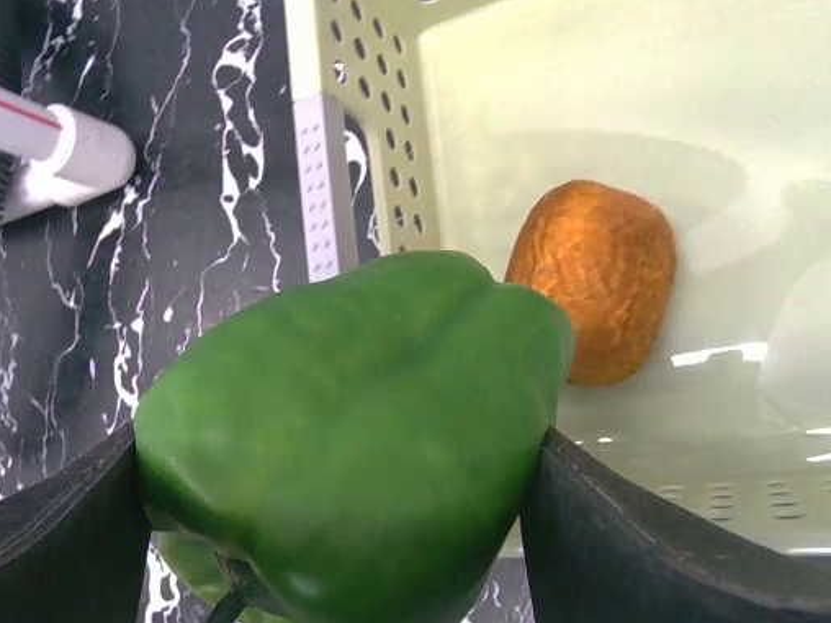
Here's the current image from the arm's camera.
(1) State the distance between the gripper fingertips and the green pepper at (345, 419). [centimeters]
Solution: The straight-line distance between the gripper tips and the green pepper at (345, 419) is 3.8 centimeters.
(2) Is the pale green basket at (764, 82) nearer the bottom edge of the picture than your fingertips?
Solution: No.
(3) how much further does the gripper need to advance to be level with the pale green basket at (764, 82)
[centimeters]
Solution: The along-axis distance from the fingertips to the pale green basket at (764, 82) works out to 13.5 centimeters.
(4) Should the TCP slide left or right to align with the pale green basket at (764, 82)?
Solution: To bring the tool in line with the pale green basket at (764, 82), nudge it right.
